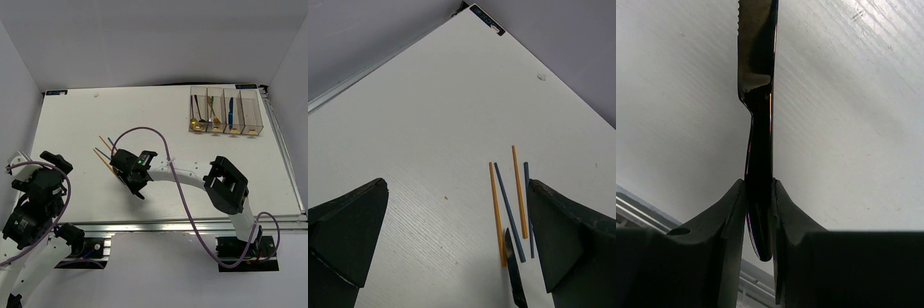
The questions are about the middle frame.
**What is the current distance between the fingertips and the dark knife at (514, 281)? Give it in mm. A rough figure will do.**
Looks like 337 mm.

